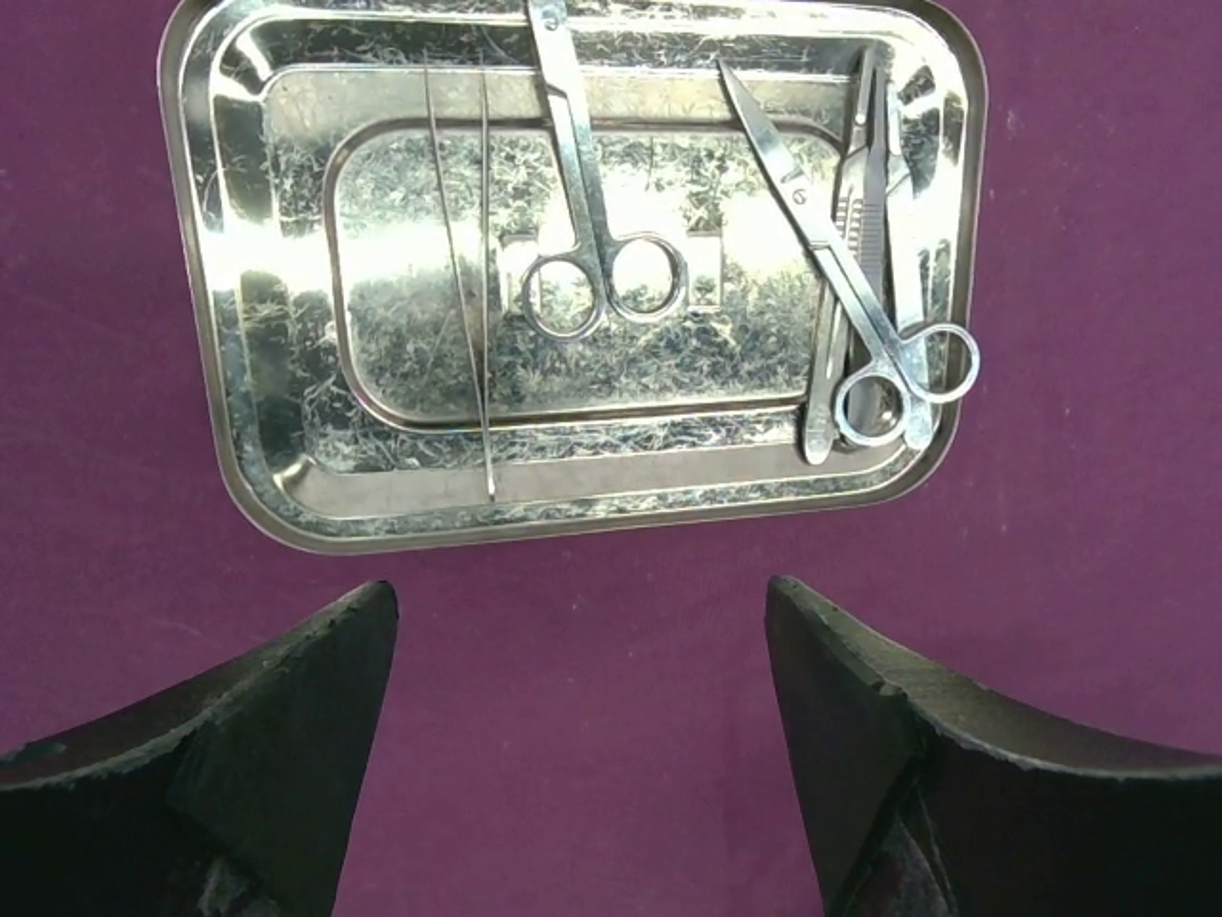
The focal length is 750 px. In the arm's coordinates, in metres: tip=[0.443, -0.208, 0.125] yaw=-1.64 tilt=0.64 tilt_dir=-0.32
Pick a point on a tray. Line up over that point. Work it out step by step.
Tray: pixel (209, 363)
Spot straight below the gripper: (537, 469)
Error right in the picture ≈ -0.097 m
Error up in the picture ≈ 0.035 m
Picture right, in the arm's axes = (cos(yaw), sin(yaw)) = (cos(-1.64), sin(-1.64)) = (-0.069, -0.998)
Picture up, in the arm's axes = (-sin(yaw), cos(yaw)) = (0.998, -0.069)
Move = error right × picture right + error up × picture up = -0.097 × (-0.069, -0.998) + 0.035 × (0.998, -0.069) = (0.042, 0.094) m
New position = tip + move = (0.443, -0.208) + (0.042, 0.094) = (0.485, -0.114) m
Distance to move = √(0.042² + 0.094²) = 0.103 m
Lined up before moving (within 0.02 m)? 0.103 ≥ 0.02, so no
